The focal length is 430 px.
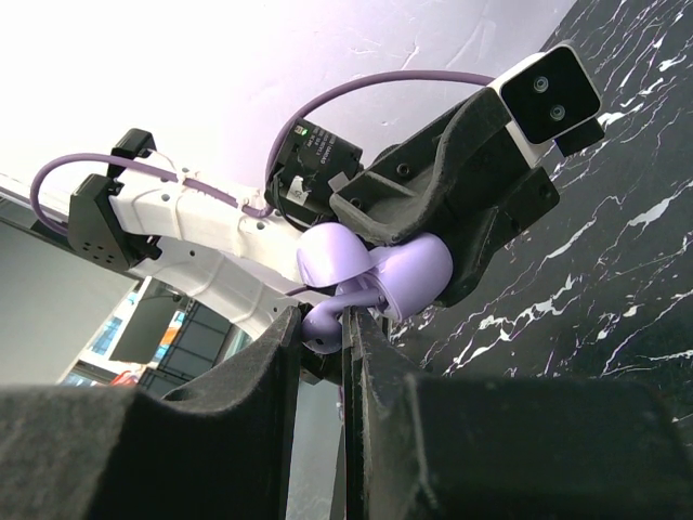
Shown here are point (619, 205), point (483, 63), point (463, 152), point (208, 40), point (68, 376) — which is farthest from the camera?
point (68, 376)

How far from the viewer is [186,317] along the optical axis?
2.745 metres

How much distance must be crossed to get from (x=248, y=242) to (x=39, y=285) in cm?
321.1

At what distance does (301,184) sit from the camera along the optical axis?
0.956ft

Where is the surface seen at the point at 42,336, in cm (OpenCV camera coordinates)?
(-192.9, 45.9, 266.9)

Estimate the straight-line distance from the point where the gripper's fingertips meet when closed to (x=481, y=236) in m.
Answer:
0.073

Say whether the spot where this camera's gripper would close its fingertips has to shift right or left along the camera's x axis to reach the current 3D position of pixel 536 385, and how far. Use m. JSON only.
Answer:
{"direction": "right", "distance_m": 0.023}

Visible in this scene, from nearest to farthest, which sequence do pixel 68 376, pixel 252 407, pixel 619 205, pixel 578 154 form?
pixel 252 407 → pixel 619 205 → pixel 578 154 → pixel 68 376

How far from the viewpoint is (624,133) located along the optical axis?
1.087ft

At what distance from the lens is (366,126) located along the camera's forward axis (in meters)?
0.685

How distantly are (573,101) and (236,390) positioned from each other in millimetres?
237

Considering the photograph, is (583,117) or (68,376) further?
(68,376)

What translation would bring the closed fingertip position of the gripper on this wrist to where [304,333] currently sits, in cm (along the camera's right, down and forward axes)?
(-0.6, 0.7, -0.6)

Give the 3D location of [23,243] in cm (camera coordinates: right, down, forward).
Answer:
(-231.7, -14.8, 301.3)

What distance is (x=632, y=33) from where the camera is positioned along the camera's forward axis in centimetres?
38.1

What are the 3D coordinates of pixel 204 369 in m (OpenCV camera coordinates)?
(-0.865, 0.641, 2.569)

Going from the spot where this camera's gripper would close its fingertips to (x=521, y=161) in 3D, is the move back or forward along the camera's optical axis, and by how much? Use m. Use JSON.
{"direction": "forward", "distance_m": 0.080}

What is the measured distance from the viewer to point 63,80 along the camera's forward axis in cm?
71.8

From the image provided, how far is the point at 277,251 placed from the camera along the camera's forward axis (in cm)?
35.5

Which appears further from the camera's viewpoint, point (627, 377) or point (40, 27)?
point (40, 27)

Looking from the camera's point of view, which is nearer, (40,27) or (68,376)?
(40,27)

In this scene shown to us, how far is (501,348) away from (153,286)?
915mm

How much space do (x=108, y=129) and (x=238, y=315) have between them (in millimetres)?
511

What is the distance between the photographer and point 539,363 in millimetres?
307

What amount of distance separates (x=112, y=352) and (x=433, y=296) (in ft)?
3.449

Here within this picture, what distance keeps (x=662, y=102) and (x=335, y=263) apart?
31.5 cm

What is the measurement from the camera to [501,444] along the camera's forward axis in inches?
1.22
